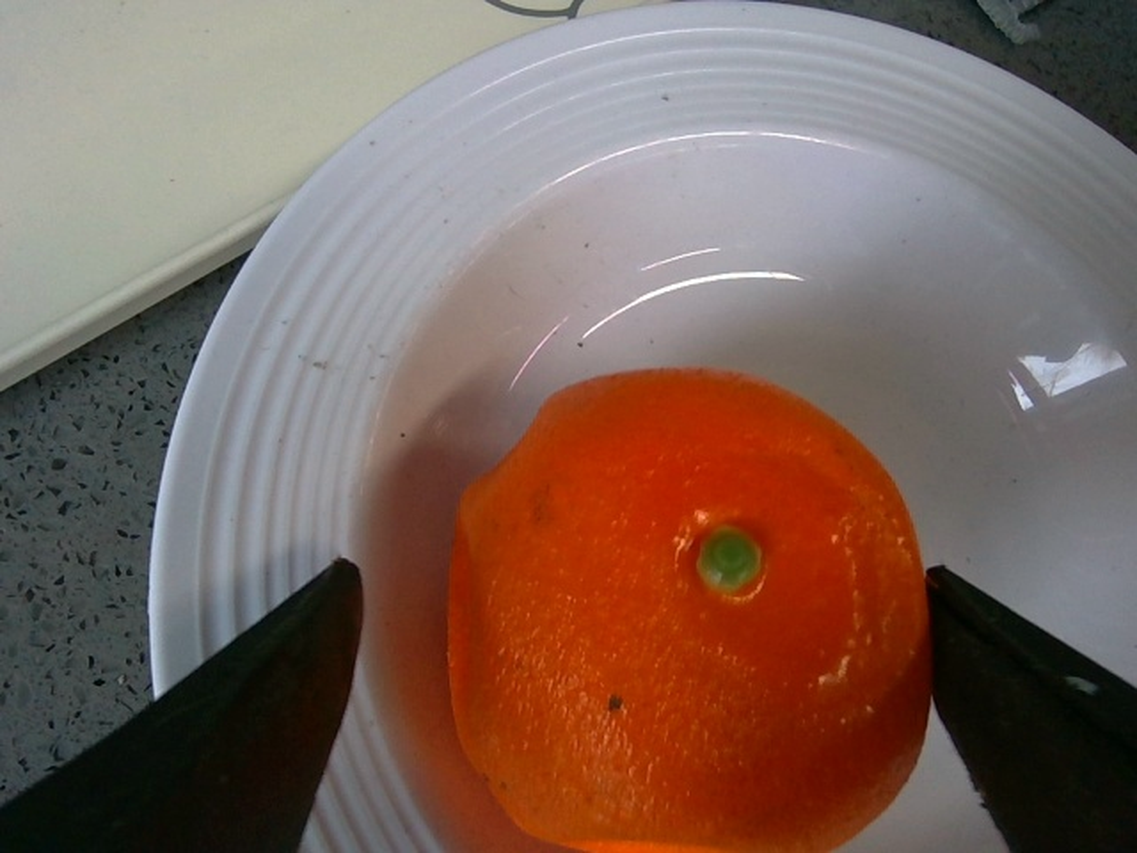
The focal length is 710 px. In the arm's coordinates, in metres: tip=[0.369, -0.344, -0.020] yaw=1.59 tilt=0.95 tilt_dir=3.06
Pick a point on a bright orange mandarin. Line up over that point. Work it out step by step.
Bright orange mandarin: pixel (693, 676)
Spot straight below the gripper: (629, 585)
Gap right in the picture: about 0.005 m
Gap up in the picture: about -0.014 m
Picture right, in the arm's axes = (cos(yaw), sin(yaw)) = (cos(1.59), sin(1.59)) = (-0.019, 1.000)
Picture up, in the arm's axes = (-sin(yaw), cos(yaw)) = (-1.000, -0.019)
Move = gap right * picture right + gap up * picture up = 0.005 * (-0.019, 1.000) + (-0.014) * (-1.000, -0.019) = (0.014, 0.005) m
Target = tip + move = (0.369, -0.344) + (0.014, 0.005) = (0.383, -0.339) m
Distance to move = sqrt(0.014^2 + 0.005^2) = 0.015 m
Lined up already (within 0.02 m)? 0.015 < 0.02, so yes
